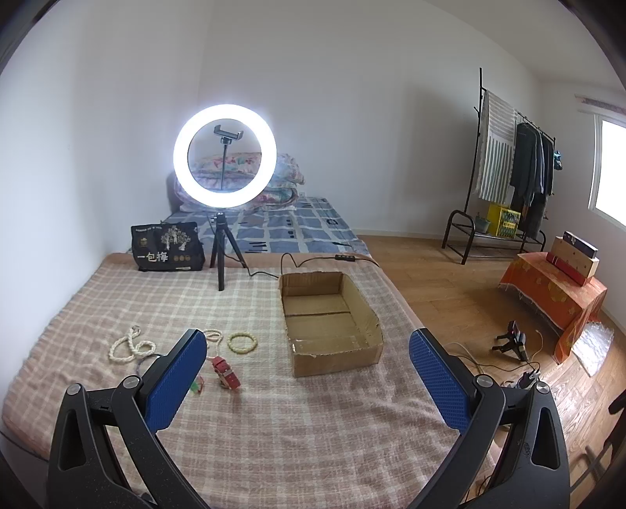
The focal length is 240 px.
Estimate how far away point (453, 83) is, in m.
1.43
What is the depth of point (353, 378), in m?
0.39
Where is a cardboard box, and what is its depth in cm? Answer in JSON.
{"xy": [333, 329], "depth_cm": 49.4}
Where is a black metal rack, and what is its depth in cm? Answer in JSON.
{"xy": [459, 227], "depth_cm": 174.7}
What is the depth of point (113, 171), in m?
0.64
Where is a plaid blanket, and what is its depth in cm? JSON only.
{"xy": [364, 437], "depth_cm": 28.0}
